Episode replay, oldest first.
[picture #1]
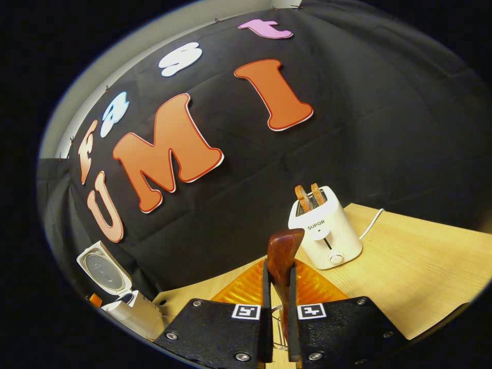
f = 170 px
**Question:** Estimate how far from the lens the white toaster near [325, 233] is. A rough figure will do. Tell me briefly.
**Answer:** Somewhere near 262 mm.

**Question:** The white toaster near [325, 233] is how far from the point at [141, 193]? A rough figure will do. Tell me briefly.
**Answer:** Around 552 mm.

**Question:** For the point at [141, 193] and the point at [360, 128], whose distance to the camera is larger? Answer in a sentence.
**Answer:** The point at [141, 193] sits farther back.

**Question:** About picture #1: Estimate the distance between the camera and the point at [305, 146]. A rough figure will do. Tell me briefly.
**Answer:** Looks like 445 mm.

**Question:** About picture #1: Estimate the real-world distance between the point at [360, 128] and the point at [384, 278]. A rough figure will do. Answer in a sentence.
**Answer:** It comes to 492 mm.

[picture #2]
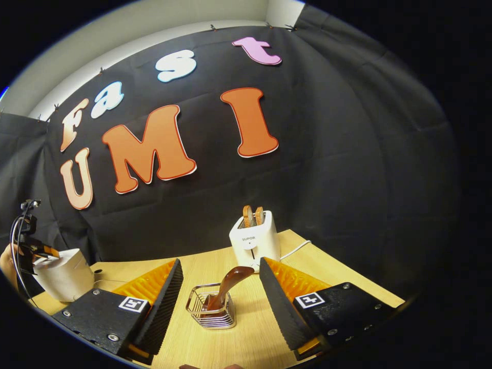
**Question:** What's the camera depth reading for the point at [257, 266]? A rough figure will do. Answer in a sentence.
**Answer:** It's roughly 402 mm from the lens.

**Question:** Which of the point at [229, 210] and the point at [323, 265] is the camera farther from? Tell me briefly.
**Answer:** Probably the point at [229, 210].

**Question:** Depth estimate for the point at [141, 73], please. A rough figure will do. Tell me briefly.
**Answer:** Looks like 484 mm.

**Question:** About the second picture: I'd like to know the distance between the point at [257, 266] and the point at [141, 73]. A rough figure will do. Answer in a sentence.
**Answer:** That's roughly 1006 mm.

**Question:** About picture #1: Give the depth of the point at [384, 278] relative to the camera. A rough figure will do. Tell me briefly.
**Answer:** Somewhere near 170 mm.

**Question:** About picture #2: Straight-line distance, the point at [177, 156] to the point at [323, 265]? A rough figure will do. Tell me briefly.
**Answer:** Straight line: 614 mm.

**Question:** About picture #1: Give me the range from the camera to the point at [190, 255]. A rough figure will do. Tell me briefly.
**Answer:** Roughly 523 mm.

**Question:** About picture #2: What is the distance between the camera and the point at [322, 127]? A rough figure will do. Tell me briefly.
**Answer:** Approximately 560 mm.

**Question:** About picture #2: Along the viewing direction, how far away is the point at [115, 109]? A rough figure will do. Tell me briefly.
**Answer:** Around 474 mm.

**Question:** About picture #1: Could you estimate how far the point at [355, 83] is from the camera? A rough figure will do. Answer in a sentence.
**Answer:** I'd say 355 mm.

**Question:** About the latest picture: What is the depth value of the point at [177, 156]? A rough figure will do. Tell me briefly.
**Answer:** Looks like 527 mm.

